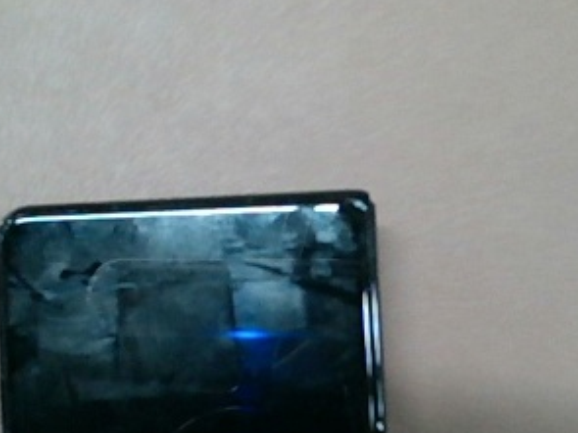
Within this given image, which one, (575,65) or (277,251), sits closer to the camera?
(277,251)

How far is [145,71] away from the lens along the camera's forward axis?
168mm

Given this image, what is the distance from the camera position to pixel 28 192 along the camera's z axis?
0.165 meters

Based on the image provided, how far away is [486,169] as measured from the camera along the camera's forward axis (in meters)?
0.167

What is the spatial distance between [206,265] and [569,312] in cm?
8.2

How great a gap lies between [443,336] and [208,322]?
0.058 meters

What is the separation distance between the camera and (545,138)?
167 mm

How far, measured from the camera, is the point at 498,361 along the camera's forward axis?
0.538 ft

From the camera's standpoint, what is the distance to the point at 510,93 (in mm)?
168

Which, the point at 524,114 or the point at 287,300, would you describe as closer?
the point at 287,300

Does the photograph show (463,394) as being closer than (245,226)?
No

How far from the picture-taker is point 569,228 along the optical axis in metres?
0.166

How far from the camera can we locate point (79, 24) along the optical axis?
0.552 ft

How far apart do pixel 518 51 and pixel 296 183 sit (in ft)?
0.182

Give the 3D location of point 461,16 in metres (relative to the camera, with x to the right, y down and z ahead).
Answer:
(0.037, -0.043, 0.169)

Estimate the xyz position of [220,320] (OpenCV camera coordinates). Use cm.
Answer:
(-1.2, 1.8, 13.2)

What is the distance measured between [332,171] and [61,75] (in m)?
0.063

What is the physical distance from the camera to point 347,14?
0.169 m

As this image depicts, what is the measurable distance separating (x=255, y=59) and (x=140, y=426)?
82mm

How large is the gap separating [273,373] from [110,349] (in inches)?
1.15

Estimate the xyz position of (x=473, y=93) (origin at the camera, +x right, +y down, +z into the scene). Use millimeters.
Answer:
(39, -26, 168)
